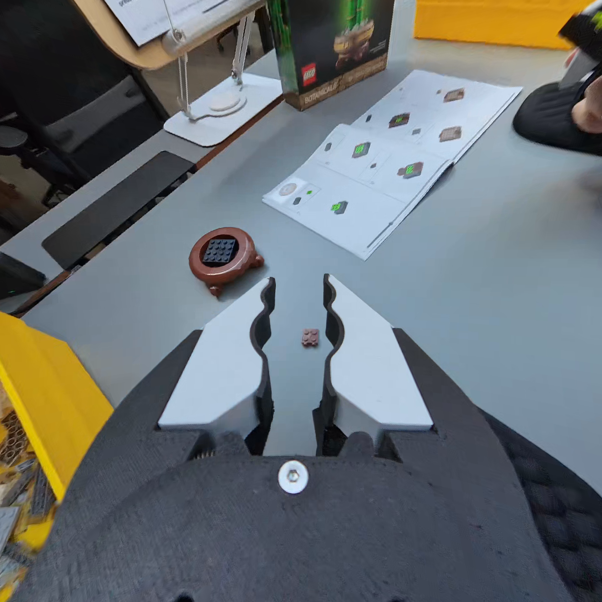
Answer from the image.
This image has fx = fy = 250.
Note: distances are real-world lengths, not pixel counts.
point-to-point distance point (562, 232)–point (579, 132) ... 14.5 cm
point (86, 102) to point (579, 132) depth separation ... 62.2 cm
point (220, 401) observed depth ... 6.9 cm
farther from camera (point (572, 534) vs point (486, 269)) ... point (486, 269)
